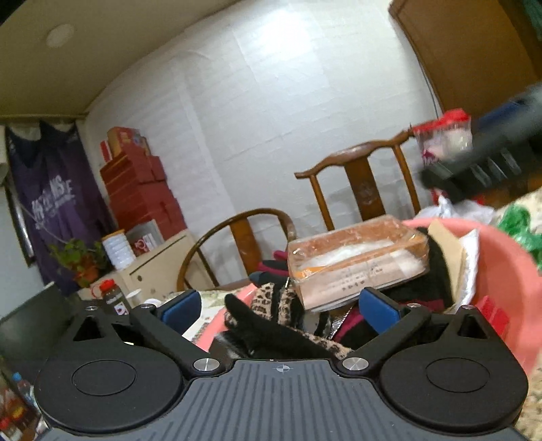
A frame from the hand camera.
Is the surface at x=195, y=133 out past 80 cm from the camera? Answer yes or no.
yes
How far back is the surface at x=485, y=215 relative to the surface at x=398, y=340, as seen by the camera? Give it in centimetres. Tell me briefly.
About 29.9 cm.
How far is the surface at x=314, y=277 from the surface at x=406, y=114? Give it in centimetres. Tell me briefly.
approx 145.5 cm
How much farther from the camera is the surface at x=189, y=103 than the surface at x=174, y=288? Give it in centimetres. Answer in a sentence.
The surface at x=189, y=103 sits 21.1 cm further back.
